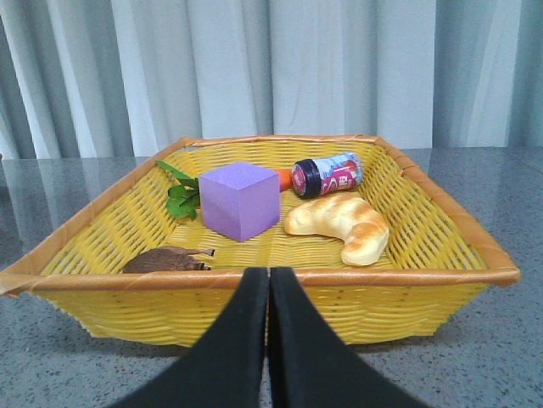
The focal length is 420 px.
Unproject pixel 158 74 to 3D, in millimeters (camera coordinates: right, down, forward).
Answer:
(-192, -207, 728)

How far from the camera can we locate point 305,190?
0.500 metres

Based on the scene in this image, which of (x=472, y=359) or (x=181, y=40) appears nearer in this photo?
(x=472, y=359)

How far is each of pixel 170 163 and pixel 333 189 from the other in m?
0.199

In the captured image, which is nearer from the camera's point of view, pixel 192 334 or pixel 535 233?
pixel 192 334

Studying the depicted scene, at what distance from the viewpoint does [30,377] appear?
10.47 inches

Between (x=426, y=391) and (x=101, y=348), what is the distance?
0.210 m

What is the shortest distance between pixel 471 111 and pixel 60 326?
67.2cm

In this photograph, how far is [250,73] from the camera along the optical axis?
27.66 inches

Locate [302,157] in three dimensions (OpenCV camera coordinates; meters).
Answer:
(0.047, -0.050, 0.576)

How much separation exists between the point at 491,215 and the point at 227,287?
0.370 metres

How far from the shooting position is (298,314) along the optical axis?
8.6cm

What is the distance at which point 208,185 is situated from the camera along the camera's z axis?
0.418m

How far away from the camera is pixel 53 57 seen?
73.4 centimetres

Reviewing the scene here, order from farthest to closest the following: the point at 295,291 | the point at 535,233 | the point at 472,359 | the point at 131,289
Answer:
1. the point at 535,233
2. the point at 472,359
3. the point at 131,289
4. the point at 295,291

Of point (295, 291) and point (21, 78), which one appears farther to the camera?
point (21, 78)

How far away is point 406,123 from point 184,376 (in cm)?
71.9

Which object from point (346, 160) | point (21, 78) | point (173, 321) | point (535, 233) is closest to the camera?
point (173, 321)

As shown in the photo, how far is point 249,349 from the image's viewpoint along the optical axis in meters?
0.073

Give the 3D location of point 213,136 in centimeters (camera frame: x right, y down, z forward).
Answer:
(-9.8, -10.2, 73.6)

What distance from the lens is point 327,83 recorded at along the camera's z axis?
0.698m

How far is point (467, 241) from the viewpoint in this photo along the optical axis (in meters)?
0.267

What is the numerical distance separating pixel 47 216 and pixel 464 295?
480 millimetres
